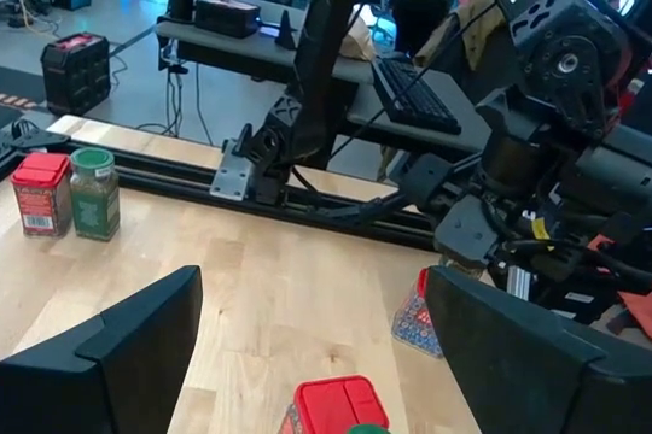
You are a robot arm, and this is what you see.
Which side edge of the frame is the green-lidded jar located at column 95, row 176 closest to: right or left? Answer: Left
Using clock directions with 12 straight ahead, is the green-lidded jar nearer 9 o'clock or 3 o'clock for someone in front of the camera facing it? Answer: 3 o'clock
